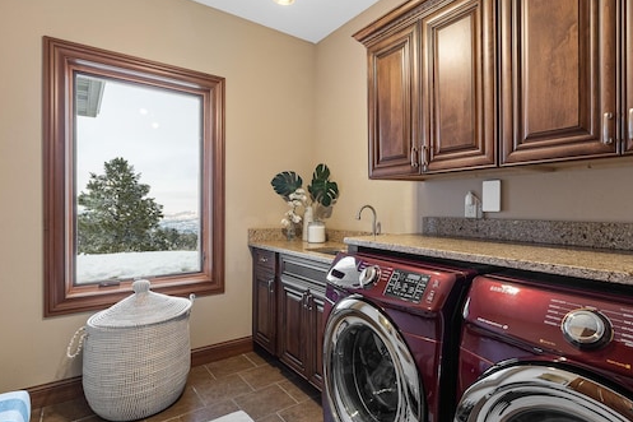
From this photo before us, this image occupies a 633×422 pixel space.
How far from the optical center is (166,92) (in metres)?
2.77

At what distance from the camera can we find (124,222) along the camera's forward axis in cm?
260

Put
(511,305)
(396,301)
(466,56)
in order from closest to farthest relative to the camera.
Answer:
(511,305) < (396,301) < (466,56)

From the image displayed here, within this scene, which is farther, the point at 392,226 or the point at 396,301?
the point at 392,226

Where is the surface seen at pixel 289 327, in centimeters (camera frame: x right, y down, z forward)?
(-17, 80, 238)

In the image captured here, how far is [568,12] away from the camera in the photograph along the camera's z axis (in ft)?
3.79

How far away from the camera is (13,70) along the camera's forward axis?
2.20 m

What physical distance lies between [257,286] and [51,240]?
1.36 metres

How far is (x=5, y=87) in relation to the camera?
2187 millimetres

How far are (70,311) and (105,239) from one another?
50cm

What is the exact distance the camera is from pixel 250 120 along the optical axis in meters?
3.00

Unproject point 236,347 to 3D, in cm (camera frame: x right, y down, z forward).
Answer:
(-64, 113, 288)

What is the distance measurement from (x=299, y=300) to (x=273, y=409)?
655 millimetres

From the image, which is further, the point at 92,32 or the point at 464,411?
the point at 92,32

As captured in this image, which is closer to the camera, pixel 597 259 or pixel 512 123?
pixel 597 259

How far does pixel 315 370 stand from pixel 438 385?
1.18 m

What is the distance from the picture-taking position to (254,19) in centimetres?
297

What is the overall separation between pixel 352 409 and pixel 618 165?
5.04 ft

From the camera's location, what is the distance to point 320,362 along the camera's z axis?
205 centimetres

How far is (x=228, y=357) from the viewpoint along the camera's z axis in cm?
283

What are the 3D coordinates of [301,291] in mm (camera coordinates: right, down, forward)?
(-87, 524, 2237)

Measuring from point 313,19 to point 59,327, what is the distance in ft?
9.45

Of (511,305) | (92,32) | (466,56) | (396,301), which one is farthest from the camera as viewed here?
(92,32)
